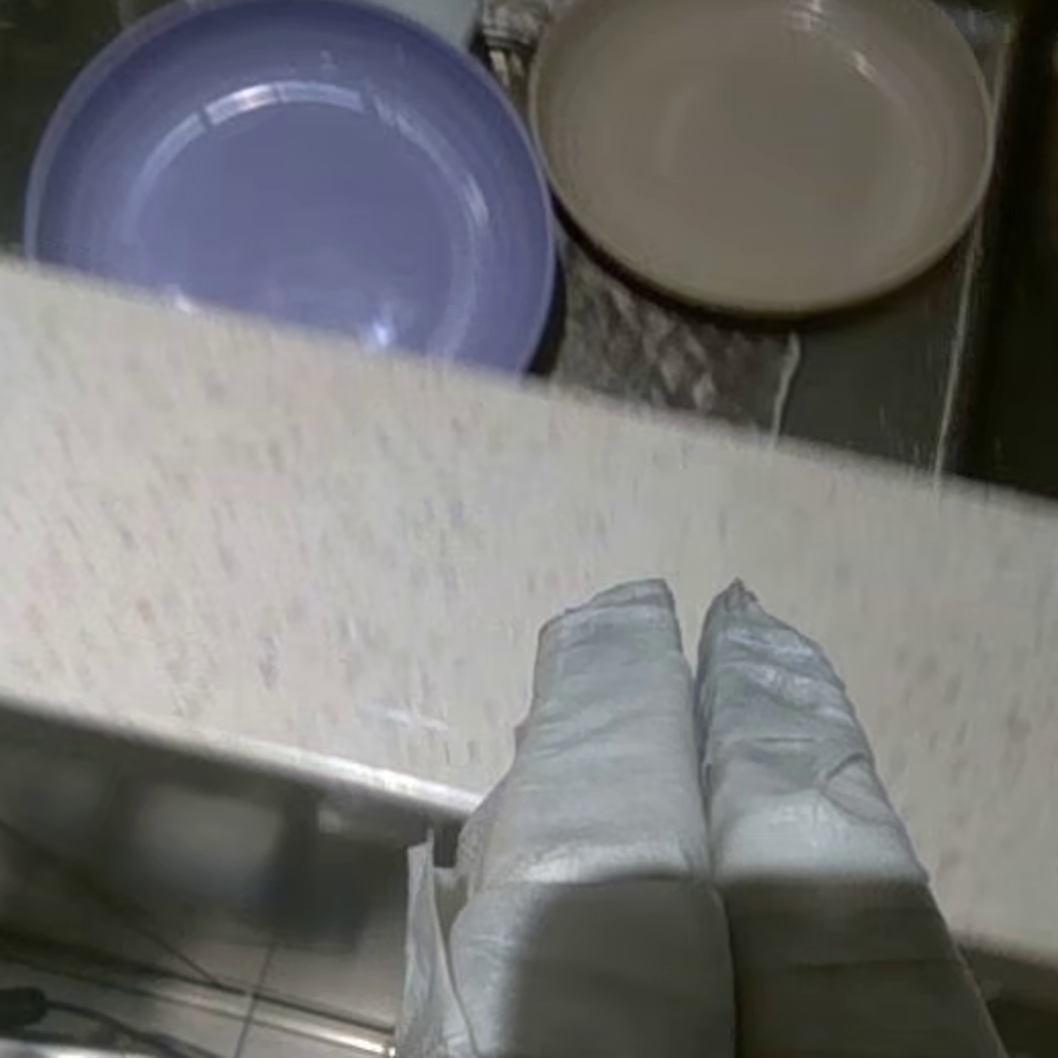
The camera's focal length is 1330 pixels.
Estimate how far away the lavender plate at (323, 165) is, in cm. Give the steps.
Real size ≈ 18.6 cm
Edges: (58, 107), (552, 216)
Size in pixels = √((552 - 58)² + (216 - 107)²) = 506 px
Distance from the camera = focal length · real size / size in pixels = 1330 · 18.6 / 506 = 48.9 cm
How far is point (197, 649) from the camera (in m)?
0.27
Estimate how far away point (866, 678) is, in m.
0.27
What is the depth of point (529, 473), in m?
0.28
